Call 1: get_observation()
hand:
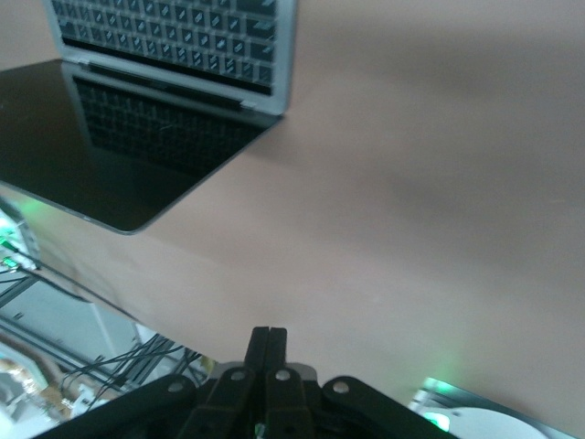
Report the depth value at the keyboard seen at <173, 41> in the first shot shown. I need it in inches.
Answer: 13.7 inches
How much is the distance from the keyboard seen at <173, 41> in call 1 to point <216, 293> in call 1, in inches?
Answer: 15.2 inches
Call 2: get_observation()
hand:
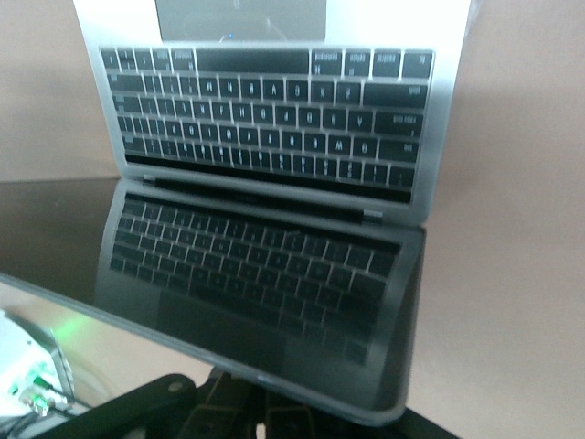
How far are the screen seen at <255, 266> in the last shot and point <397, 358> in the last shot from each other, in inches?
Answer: 4.1 inches
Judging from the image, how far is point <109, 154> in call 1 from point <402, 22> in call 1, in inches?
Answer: 9.6 inches
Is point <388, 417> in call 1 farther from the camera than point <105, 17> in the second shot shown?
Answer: No
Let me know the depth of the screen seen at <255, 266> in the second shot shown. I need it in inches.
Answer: 8.3 inches
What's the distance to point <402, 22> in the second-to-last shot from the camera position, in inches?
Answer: 10.7 inches
